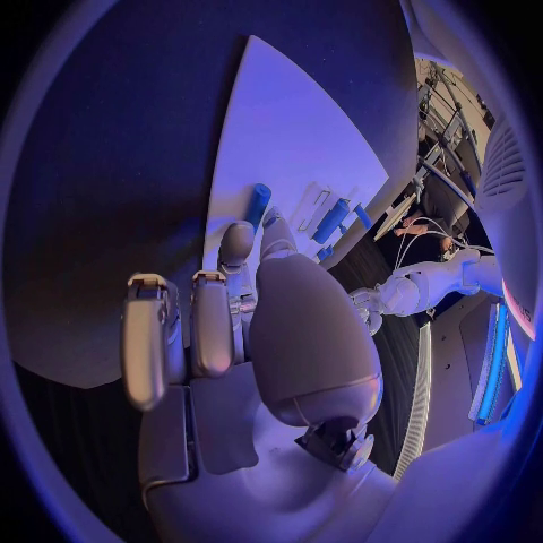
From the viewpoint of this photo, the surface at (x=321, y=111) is 3 in away.
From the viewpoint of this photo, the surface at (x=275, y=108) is 3 in away.
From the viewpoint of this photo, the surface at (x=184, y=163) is 3 in away.
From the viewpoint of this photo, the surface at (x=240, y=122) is 3 in away.
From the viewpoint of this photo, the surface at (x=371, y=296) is 15 in away.
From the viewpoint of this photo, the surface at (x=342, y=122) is 4 in away.
